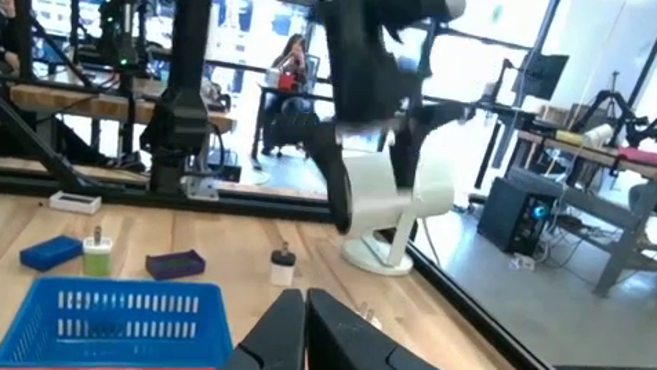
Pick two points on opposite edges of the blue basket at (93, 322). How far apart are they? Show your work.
True span: about 15.3 cm
Edge pixels: (13, 322), (227, 322)
Span in the image = 227 - 13 = 214 px
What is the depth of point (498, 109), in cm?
358.5
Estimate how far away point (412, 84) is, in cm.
41.3
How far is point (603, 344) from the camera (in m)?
2.33
